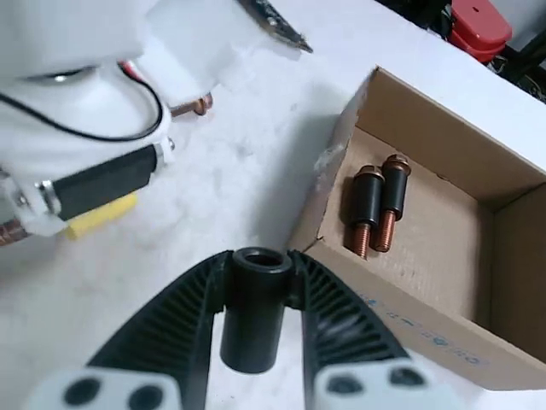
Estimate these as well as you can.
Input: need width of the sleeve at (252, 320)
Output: approximately 1.9 cm
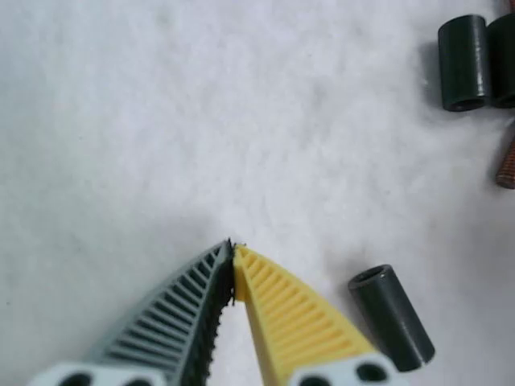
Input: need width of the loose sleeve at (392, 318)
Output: approximately 1.7 cm
